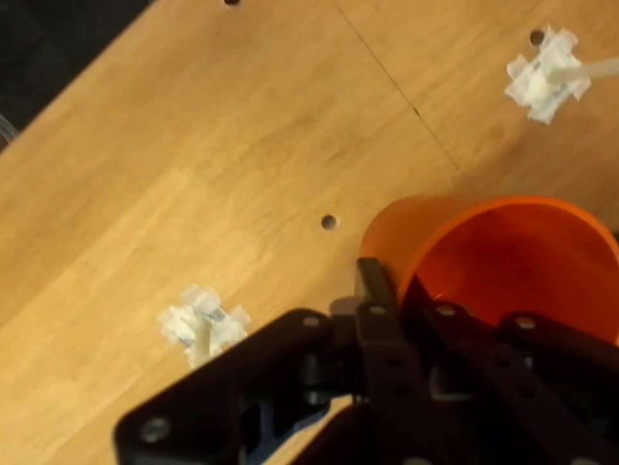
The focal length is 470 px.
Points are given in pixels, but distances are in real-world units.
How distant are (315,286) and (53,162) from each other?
165 millimetres

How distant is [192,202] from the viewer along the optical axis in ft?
0.883

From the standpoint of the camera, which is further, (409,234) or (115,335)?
(115,335)

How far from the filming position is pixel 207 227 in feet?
0.900

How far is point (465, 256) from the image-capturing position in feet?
0.689

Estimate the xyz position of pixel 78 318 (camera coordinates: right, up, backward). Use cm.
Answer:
(-13.8, -5.1, -27.8)

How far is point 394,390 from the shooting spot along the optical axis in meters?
0.090

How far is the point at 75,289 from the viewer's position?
0.273 metres

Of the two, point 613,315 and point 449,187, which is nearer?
point 613,315

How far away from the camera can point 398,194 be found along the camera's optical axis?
285 millimetres

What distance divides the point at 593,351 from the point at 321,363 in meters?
0.063

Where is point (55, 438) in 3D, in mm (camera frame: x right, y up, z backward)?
(-161, -130, -295)

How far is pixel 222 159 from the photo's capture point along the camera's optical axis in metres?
0.265

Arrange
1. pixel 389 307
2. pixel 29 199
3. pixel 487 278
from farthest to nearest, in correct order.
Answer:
pixel 29 199, pixel 487 278, pixel 389 307

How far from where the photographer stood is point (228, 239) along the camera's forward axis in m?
0.278

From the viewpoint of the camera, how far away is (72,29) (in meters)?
0.899

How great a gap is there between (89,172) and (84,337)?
3.96 inches

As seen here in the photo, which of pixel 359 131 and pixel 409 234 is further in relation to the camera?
pixel 359 131

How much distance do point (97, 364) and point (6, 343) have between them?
0.174 ft

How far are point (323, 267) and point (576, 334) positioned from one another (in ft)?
0.594

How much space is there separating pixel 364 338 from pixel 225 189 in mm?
177

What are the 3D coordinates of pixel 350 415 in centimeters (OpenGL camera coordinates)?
(0.8, -3.6, -9.2)

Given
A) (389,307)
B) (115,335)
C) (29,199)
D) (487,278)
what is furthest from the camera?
(115,335)
